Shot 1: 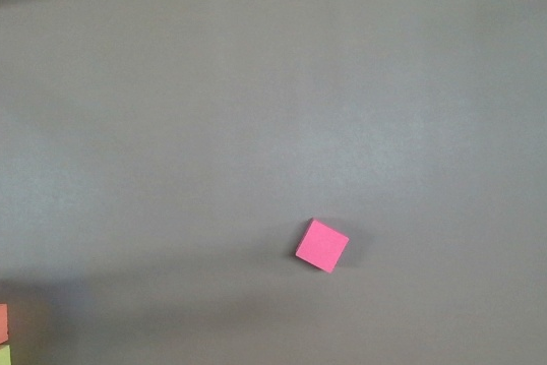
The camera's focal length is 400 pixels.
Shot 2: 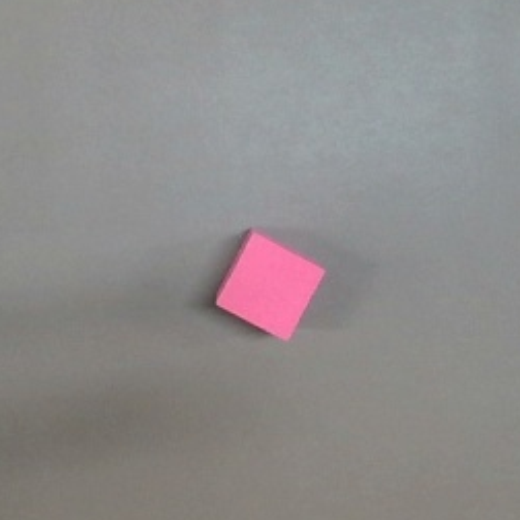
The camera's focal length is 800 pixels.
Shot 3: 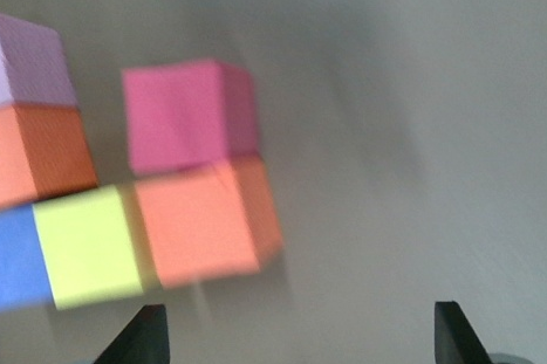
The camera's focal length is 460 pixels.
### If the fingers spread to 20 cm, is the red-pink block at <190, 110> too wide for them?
no

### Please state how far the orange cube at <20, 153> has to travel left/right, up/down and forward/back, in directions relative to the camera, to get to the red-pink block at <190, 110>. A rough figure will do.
right: 11 cm, then up: 3 cm, then back: 2 cm

